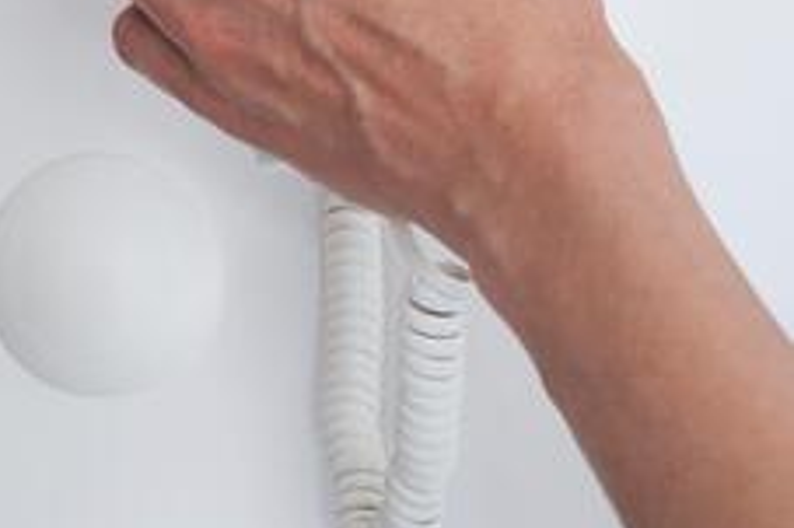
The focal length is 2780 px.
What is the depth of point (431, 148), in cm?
60.7
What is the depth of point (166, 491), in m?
0.738
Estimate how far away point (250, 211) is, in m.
0.740
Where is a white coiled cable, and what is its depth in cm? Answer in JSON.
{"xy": [358, 389], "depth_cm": 71.7}
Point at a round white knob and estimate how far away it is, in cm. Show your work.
Location: (103, 274)
Endpoints: (19, 187), (190, 361)
Apparent span = √((190 - 19)² + (361 - 187)²) = 244 px
Real span ≈ 6.0 cm
Distance from the camera = focal length × real span / apparent span = 2780 × 6.0 / 244 = 68.4 cm
